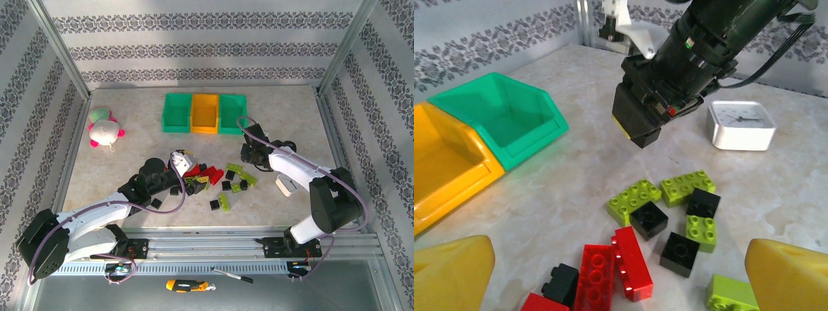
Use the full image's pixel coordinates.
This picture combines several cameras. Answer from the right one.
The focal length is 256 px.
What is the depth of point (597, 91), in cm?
55.1
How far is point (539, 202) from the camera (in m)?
0.335
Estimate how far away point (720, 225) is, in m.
0.299
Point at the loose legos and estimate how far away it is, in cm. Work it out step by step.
Location: (634, 199)
Endpoints: (613, 218), (653, 184)
Apparent size = √((653 − 613)² + (218 − 184)²) = 52 px
Actual size ≈ 6.7 cm
Distance from the camera = focal length × actual size / apparent size = 256 × 6.7 / 52 = 33.0 cm
